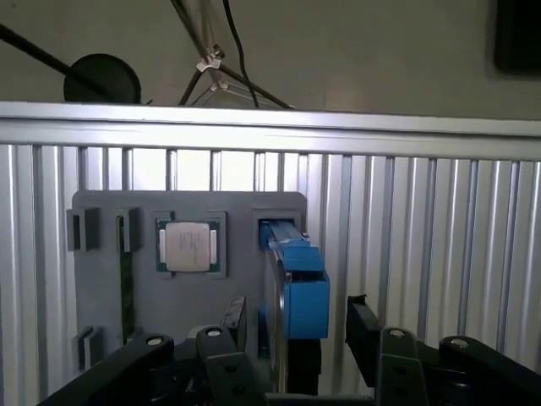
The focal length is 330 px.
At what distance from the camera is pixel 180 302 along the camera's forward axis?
300 millimetres

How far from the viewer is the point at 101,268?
295 mm

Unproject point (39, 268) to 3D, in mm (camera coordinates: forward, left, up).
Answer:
(301, 214, -59)

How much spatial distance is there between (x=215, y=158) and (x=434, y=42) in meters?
1.14

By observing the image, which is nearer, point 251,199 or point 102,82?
point 251,199

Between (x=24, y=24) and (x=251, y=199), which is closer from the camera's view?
(x=251, y=199)

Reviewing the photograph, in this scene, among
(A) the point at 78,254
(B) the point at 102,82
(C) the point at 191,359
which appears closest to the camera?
(C) the point at 191,359

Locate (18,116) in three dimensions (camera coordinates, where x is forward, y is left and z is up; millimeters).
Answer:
(290, 225, 78)

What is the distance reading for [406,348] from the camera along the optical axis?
0.09 m

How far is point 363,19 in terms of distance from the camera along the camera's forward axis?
1107 millimetres

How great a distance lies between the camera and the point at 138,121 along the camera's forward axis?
0.29 metres

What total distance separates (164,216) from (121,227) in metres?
0.04

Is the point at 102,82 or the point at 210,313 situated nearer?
the point at 210,313

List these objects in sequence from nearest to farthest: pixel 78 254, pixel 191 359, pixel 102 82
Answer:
pixel 191 359 → pixel 78 254 → pixel 102 82

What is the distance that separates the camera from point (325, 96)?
1119 mm

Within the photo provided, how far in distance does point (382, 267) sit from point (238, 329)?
0.23 metres

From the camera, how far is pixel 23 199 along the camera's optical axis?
0.972 ft

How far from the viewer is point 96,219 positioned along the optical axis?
286 millimetres

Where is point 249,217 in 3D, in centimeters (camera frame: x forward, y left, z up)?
(29.6, 2.0, -1.1)

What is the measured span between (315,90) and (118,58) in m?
0.67

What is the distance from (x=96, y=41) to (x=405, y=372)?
1.32m

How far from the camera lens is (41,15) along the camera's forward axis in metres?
1.08

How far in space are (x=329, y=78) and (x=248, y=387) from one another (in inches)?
45.65
